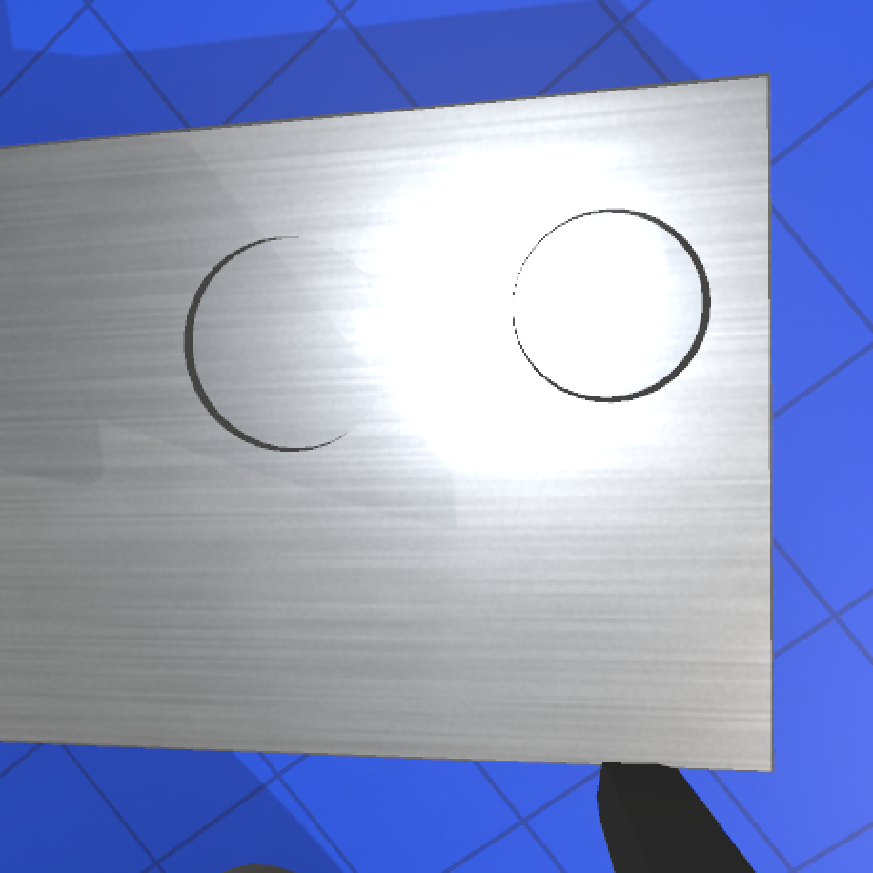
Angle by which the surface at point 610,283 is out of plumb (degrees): 90 deg
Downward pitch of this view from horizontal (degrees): 80 deg
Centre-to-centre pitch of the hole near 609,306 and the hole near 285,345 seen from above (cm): 4 cm
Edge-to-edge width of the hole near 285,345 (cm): 3 cm
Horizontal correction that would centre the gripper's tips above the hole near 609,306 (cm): 6 cm
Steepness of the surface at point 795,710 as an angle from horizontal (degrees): 0 deg
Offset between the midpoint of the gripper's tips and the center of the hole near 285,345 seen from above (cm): 4 cm
